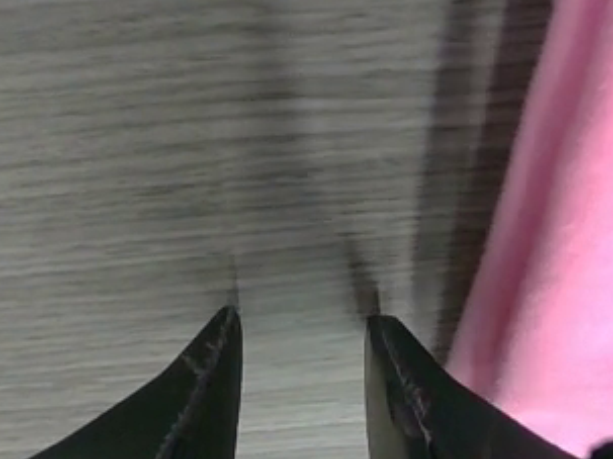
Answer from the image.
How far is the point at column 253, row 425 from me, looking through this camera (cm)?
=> 17 centimeters from the camera.
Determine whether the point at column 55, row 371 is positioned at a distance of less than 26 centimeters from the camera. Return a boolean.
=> True
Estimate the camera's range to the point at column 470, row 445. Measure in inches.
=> Close to 3 inches.
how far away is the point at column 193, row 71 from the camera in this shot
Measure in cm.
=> 13 centimeters from the camera.
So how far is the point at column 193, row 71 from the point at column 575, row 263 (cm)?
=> Straight line: 8 centimeters.
